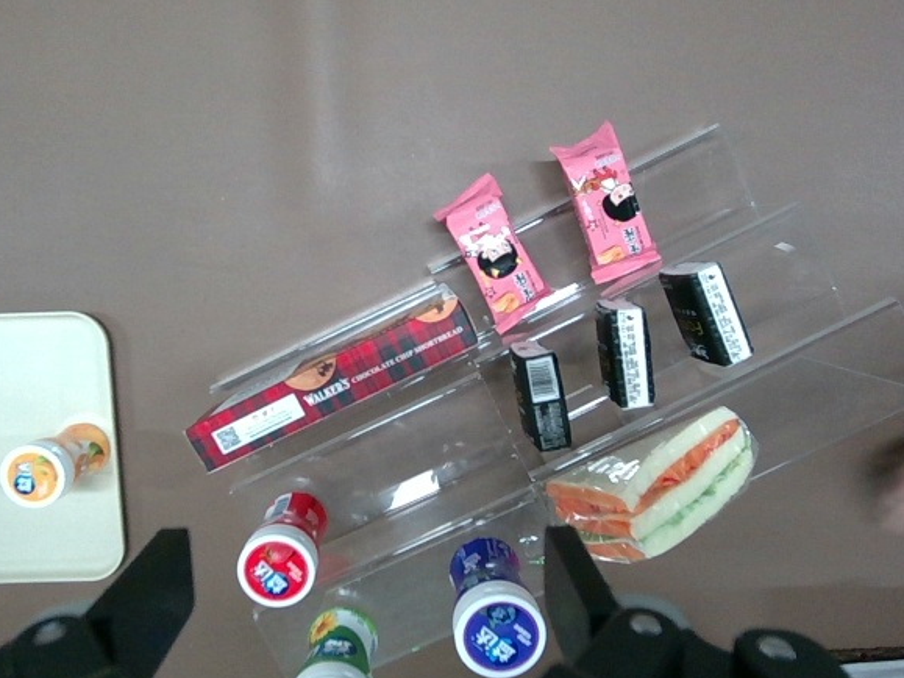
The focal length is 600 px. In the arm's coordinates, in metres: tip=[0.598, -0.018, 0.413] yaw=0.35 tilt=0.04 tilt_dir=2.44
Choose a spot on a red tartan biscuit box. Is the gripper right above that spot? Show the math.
Red tartan biscuit box: pixel (427, 336)
Spot straight below the gripper: (410, 359)
Offset right in the picture ≈ 0.013 m
Offset up in the picture ≈ 0.016 m
Picture right, in the arm's axes = (cos(yaw), sin(yaw)) = (cos(0.35), sin(0.35)) = (0.939, 0.343)
Picture up, in the arm's axes = (-sin(yaw), cos(yaw)) = (-0.343, 0.939)
Move = offset right × picture right + offset up × picture up = 0.013 × (0.939, 0.343) + 0.016 × (-0.343, 0.939) = (0.007, 0.019) m
Goal = tip + move = (0.598, -0.018) + (0.007, 0.019) = (0.605, 0.001) m
Distance to move = √(0.007² + 0.019²) = 0.02025 m
Lined up (within 0.02 m)? 0.02025 ≥ 0.02, so no
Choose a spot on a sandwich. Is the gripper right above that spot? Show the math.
Sandwich: pixel (639, 500)
Spot straight below the gripper: (410, 359)
Offset right in the picture ≈ 0.135 m
Offset up in the picture ≈ -0.067 m
Picture right, in the arm's axes = (cos(yaw), sin(yaw)) = (cos(0.35), sin(0.35)) = (0.939, 0.343)
Picture up, in the arm's axes = (-sin(yaw), cos(yaw)) = (-0.343, 0.939)
Move = offset right × picture right + offset up × picture up = 0.135 × (0.939, 0.343) + (-0.067) × (-0.343, 0.939) = (0.150, -0.017) m
Goal = tip + move = (0.598, -0.018) + (0.150, -0.017) = (0.748, -0.035) m
Distance to move = √(0.150² + (-0.017)²) = 0.151 m
Lined up (within 0.02 m)? 0.151 ≥ 0.02, so no
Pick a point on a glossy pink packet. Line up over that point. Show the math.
Glossy pink packet: pixel (620, 246)
Spot straight below the gripper: (410, 359)
Offset right in the picture ≈ 0.174 m
Offset up in the picture ≈ 0.085 m
Picture right, in the arm's axes = (cos(yaw), sin(yaw)) = (cos(0.35), sin(0.35)) = (0.939, 0.343)
Picture up, in the arm's axes = (-sin(yaw), cos(yaw)) = (-0.343, 0.939)
Move = offset right × picture right + offset up × picture up = 0.174 × (0.939, 0.343) + 0.085 × (-0.343, 0.939) = (0.134, 0.139) m
Goal = tip + move = (0.598, -0.018) + (0.134, 0.139) = (0.732, 0.121) m
Distance to move = √(0.134² + 0.139²) = 0.193 m
Lined up to begin with (within 0.02 m)? 0.193 ≥ 0.02, so no
